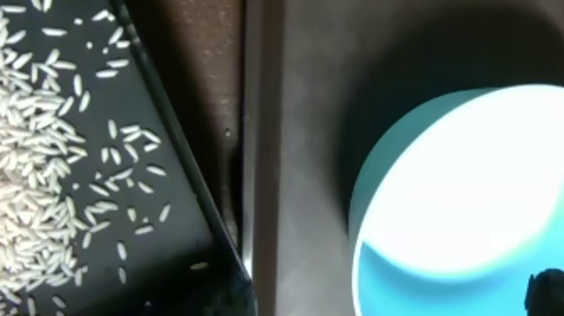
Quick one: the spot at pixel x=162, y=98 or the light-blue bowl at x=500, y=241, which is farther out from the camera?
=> The light-blue bowl at x=500, y=241.
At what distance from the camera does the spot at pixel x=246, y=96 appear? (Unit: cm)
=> I'd estimate 19.8 centimeters.
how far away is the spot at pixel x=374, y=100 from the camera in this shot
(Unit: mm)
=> 208 millimeters, roughly.
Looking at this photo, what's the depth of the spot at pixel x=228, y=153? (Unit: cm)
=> It's about 20.8 centimeters away.
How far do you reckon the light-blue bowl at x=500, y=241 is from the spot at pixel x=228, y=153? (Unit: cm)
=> Approximately 12.6 centimeters.
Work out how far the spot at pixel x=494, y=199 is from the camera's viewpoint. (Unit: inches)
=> Roughly 9.0 inches.
